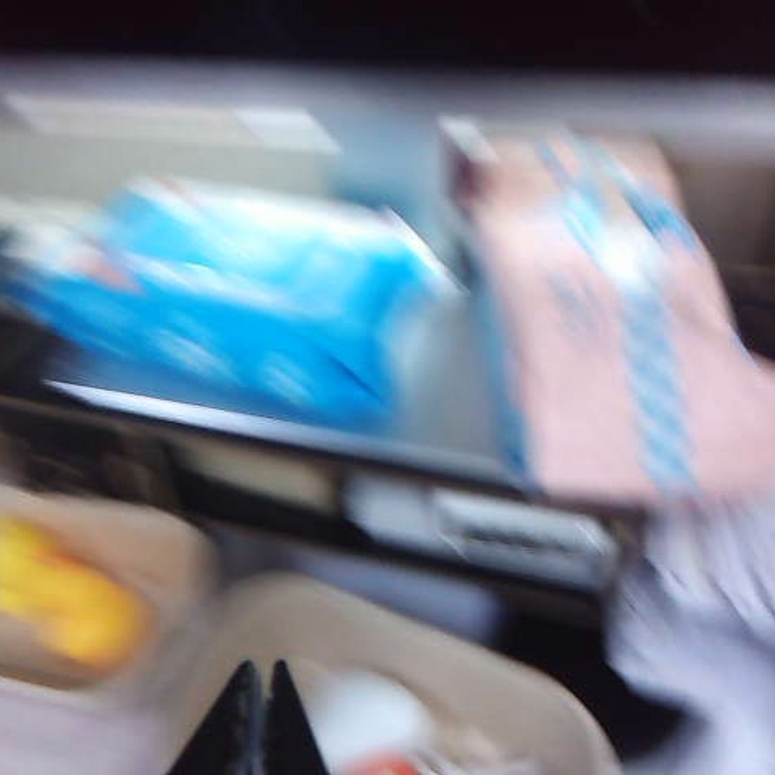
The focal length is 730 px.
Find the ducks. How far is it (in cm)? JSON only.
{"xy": [54, 598], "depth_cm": 38.7}
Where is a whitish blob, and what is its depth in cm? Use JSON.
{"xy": [359, 711], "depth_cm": 37.2}
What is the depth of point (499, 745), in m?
0.35
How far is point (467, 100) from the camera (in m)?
0.29
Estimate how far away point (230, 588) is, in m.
0.43
